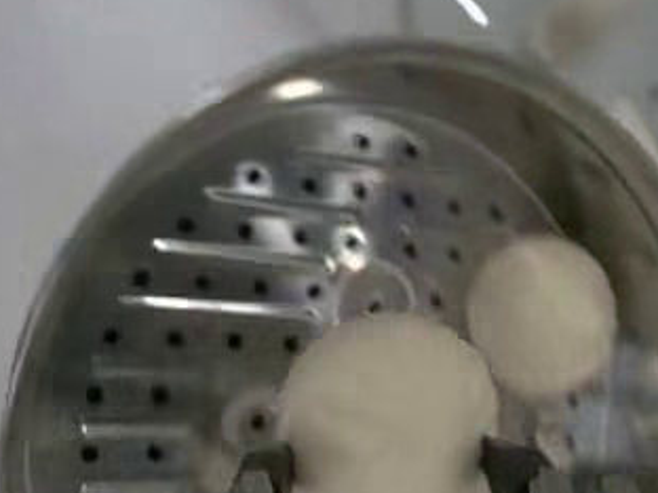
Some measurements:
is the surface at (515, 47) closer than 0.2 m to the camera No
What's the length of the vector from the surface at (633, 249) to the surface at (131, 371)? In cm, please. The distance from the surface at (633, 249) to the surface at (131, 371) is 22.9 cm.
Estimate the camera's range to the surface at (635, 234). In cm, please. Along the camera's viewing axis, the surface at (635, 234) is 31.3 cm out.
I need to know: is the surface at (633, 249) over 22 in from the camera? No
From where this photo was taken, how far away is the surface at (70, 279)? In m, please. The camera is separated from the surface at (70, 279) by 0.240 m.
